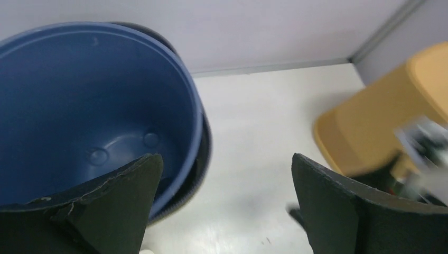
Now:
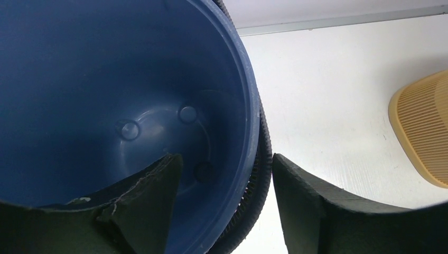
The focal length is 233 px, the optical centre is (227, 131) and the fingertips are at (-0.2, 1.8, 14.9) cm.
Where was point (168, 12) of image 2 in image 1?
[139, 59]
